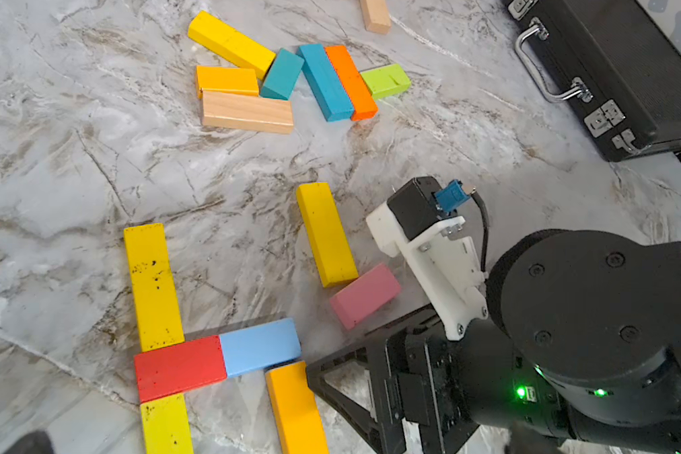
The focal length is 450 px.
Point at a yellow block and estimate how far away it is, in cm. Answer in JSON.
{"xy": [329, 244], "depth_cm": 39.5}
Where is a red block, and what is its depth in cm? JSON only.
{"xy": [181, 368], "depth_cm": 31.4}
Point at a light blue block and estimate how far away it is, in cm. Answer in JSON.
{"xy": [266, 345], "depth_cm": 33.8}
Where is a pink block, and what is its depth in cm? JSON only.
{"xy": [374, 289], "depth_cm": 38.7}
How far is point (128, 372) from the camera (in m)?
0.32
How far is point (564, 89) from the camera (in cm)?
61.5
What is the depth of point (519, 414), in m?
0.24
